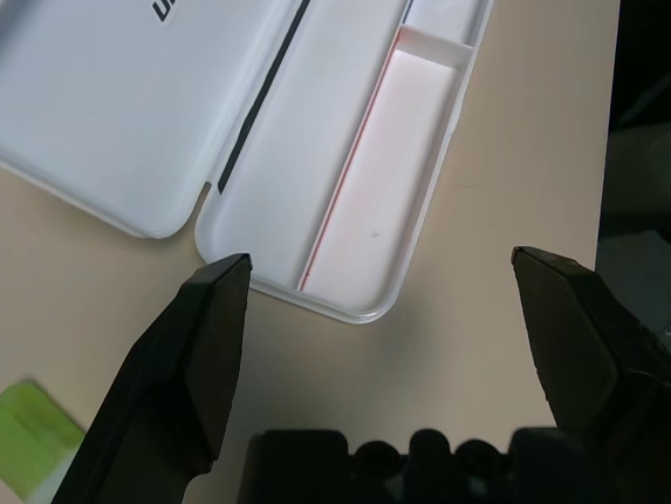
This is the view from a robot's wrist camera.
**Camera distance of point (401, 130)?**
About 21.6 cm

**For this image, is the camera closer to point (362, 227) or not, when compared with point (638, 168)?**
Yep

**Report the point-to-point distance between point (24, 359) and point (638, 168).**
About 44.1 cm

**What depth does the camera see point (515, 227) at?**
About 20.8 cm

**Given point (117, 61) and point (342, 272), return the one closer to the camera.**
Point (117, 61)

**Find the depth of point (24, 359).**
About 18.1 cm

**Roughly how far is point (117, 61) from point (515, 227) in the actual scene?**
About 17.2 cm

